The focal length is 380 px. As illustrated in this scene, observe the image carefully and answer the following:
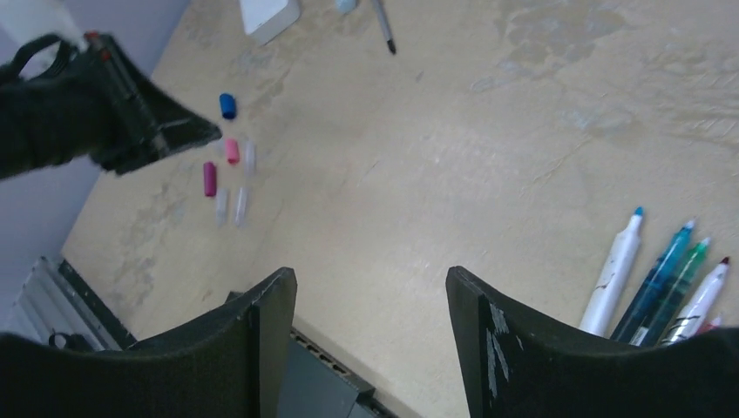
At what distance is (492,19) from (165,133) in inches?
11.64

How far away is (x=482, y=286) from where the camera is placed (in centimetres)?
11.6

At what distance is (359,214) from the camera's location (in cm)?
33.2

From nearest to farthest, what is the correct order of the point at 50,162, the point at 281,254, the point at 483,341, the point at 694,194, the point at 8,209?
the point at 483,341
the point at 694,194
the point at 50,162
the point at 281,254
the point at 8,209

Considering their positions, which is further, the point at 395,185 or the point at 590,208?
the point at 395,185

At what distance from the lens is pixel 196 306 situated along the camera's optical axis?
0.40m

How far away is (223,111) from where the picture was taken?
1.474 ft

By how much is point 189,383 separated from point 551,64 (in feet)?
1.03

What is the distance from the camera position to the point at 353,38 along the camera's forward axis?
1.306ft

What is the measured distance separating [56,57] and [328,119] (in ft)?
0.71

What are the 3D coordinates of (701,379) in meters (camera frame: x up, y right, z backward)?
(-0.017, 0.033, -0.038)

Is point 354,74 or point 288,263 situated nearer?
point 288,263

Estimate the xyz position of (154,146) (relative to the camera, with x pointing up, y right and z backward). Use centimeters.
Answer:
(5.3, -17.3, -29.3)

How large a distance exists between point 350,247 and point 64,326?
1.459ft

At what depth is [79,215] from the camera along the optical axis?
575 mm

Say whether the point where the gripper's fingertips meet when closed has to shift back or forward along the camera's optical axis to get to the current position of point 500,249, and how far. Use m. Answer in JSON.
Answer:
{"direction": "forward", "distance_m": 0.119}

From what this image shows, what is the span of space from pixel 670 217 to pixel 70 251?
28.32 inches

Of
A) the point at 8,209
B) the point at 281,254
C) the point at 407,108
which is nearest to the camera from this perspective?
the point at 407,108

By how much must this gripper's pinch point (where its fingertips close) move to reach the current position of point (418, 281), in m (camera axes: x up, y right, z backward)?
(-0.025, 0.034, -0.141)

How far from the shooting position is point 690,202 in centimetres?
22.3

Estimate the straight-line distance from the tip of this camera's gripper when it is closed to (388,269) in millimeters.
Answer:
157

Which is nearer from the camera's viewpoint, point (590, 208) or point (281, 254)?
point (590, 208)

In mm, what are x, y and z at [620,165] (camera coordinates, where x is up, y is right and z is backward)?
(32, 160, -246)

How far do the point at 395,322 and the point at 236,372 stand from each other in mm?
217

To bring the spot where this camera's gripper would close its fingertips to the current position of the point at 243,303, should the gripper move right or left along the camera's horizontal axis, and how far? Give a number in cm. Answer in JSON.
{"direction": "left", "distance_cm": 3.4}

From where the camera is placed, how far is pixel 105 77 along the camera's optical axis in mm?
270

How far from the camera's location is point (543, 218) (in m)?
0.26
